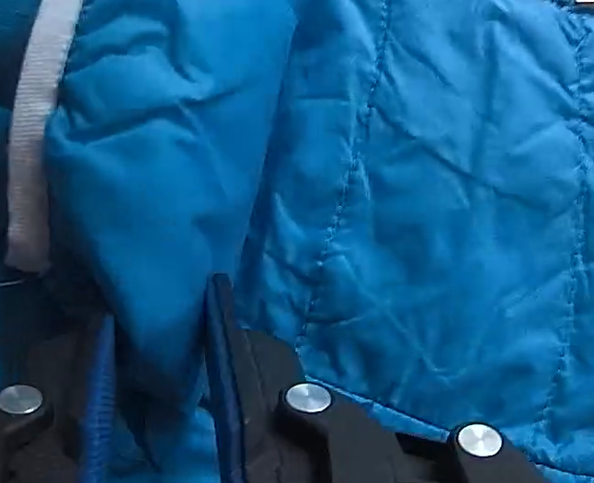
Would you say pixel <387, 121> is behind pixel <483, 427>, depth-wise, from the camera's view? Yes.
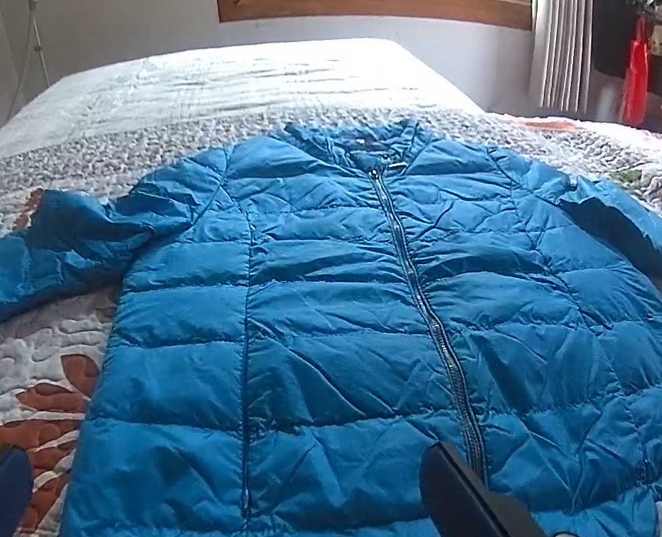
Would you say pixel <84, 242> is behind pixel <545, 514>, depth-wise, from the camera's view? Yes.
